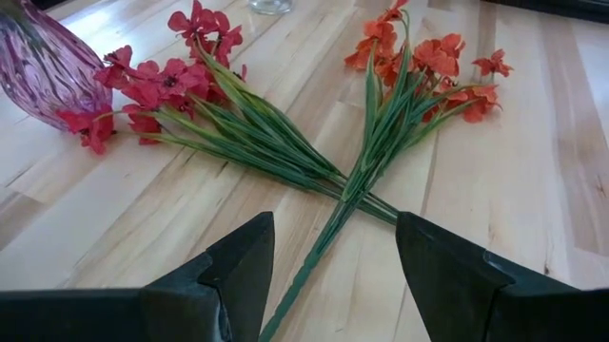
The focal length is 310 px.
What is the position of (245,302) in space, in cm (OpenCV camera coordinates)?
(-1.5, 3.1, 7.4)

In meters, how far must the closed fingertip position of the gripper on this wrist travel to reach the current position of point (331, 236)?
0.08

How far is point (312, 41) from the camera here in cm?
33.8

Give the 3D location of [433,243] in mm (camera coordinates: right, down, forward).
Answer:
(33, 18, 81)

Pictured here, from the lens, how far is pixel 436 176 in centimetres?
22.5

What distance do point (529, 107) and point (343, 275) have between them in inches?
9.56

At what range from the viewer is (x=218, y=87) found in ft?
0.79

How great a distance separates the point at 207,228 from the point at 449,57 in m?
0.23

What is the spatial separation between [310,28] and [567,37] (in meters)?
0.31

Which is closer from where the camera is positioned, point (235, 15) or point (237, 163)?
point (237, 163)

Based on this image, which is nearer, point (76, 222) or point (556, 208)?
point (76, 222)

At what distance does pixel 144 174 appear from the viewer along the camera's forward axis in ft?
0.70

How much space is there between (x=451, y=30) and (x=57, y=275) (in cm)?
43.5

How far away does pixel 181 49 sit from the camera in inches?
12.41

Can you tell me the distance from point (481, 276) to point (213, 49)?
255 mm

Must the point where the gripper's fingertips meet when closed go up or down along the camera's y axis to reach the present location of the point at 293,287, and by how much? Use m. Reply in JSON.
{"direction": "down", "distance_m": 0.044}

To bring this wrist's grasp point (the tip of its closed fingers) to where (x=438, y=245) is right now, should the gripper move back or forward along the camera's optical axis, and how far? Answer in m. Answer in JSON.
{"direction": "back", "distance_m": 0.031}

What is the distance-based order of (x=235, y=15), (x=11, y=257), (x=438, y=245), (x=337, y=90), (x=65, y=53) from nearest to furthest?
(x=438, y=245)
(x=11, y=257)
(x=65, y=53)
(x=337, y=90)
(x=235, y=15)

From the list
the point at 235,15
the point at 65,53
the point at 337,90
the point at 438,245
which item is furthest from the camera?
the point at 235,15

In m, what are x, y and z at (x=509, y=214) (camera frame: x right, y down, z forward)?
(0.137, 0.027, 0.207)

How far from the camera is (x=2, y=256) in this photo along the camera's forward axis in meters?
0.17

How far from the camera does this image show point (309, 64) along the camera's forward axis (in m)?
0.31

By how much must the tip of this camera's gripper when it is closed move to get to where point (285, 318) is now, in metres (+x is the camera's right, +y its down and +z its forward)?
(-0.021, 0.057, 0.051)

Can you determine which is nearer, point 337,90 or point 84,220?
point 84,220

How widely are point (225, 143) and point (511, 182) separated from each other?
0.21m

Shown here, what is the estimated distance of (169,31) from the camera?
33.7 cm

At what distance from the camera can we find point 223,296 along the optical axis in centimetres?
6.1
